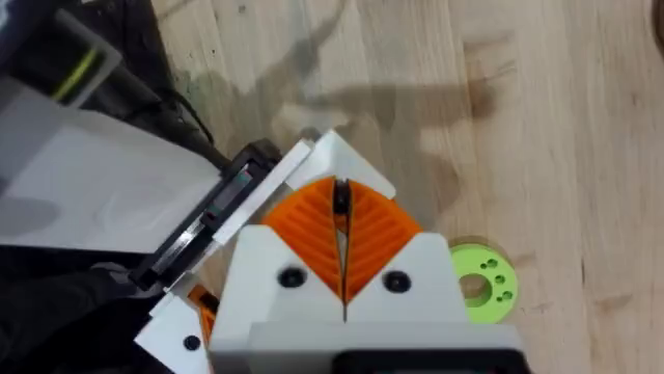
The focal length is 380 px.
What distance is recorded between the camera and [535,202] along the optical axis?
0.377 m

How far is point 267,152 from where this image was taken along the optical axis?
20.9 cm

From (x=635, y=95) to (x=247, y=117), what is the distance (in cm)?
36.4

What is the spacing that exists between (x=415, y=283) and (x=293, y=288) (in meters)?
0.046

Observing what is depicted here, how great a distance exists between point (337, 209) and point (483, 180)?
242 mm

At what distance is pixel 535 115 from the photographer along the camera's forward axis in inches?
14.19

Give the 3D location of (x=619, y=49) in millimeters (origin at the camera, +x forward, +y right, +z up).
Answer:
(344, 253, 118)

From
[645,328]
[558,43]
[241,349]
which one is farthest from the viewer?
[645,328]

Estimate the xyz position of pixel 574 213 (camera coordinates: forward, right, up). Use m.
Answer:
(0.376, 0.232, -0.032)

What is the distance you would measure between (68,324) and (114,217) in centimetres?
123.6

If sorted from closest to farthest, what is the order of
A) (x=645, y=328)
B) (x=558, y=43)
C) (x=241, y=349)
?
(x=241, y=349)
(x=558, y=43)
(x=645, y=328)

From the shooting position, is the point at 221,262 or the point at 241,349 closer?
the point at 241,349

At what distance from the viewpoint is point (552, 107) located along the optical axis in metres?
0.358

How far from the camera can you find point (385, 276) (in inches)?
5.88

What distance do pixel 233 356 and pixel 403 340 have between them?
0.050m

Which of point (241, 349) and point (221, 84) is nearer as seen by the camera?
point (241, 349)

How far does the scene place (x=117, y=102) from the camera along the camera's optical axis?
20.2 cm

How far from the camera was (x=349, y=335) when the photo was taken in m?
0.112

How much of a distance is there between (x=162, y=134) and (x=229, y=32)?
204 mm

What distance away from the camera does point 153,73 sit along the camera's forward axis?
14.86 inches

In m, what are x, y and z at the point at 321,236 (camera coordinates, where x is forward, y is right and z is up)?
(0.168, -0.007, -0.024)

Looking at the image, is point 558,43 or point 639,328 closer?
point 558,43

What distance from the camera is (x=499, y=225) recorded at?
0.384 meters
